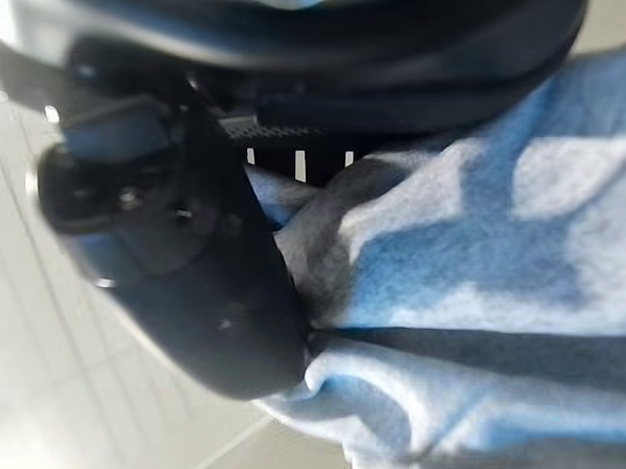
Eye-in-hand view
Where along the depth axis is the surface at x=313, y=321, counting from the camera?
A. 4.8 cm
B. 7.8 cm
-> B
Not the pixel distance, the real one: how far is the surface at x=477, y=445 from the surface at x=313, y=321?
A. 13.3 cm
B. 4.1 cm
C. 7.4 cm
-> B
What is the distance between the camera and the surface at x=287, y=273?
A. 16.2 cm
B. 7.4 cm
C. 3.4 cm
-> B
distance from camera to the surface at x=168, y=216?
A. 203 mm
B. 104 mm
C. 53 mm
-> C
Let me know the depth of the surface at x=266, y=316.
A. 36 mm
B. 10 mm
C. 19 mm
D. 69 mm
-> D
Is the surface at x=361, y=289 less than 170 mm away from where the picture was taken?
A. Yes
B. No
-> A
